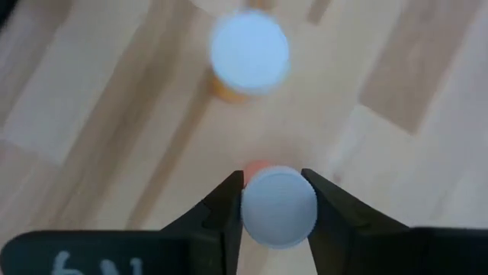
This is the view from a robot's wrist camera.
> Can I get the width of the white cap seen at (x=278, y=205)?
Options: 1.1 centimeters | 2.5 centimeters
2.5 centimeters
